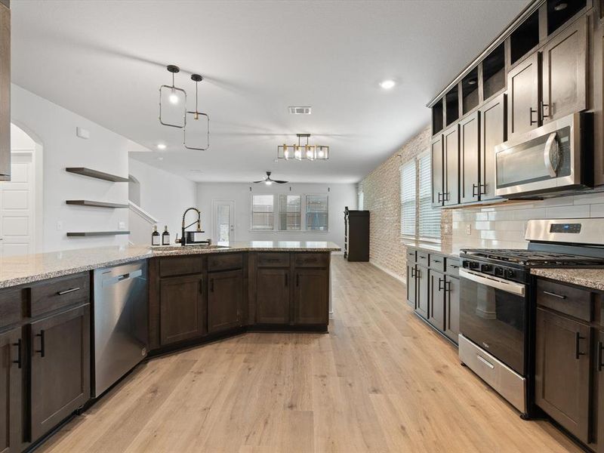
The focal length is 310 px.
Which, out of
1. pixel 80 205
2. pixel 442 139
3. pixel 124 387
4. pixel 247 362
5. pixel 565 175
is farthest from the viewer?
pixel 80 205

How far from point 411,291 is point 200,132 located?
418 cm

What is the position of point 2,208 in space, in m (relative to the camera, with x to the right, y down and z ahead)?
(-3.87, -0.23, 3.98)

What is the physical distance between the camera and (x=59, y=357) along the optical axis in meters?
1.72

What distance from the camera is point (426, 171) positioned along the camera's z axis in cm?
510

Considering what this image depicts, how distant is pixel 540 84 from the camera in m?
2.16

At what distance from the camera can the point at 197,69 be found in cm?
306

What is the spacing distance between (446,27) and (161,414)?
3.44 metres

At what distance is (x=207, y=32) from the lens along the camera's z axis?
248 cm

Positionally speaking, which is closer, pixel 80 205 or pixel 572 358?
pixel 572 358

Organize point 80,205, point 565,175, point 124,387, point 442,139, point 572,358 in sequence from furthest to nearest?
point 80,205 → point 442,139 → point 124,387 → point 565,175 → point 572,358

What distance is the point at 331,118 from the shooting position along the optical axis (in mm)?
4422

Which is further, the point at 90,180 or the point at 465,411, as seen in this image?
the point at 90,180

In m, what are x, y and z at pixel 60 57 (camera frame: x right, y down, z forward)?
(-2.27, -1.59, 2.89)

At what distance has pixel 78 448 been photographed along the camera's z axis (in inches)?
64.7

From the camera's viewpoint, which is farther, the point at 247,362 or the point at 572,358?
the point at 247,362

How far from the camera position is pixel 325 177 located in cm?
1000

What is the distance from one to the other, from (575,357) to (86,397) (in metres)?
2.81

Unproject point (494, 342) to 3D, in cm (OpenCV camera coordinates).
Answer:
(137, 83, 220)

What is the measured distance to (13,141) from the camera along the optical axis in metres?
4.12

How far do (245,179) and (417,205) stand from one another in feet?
21.5

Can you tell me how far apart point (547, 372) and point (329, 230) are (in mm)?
9955

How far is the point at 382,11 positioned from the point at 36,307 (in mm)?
2836
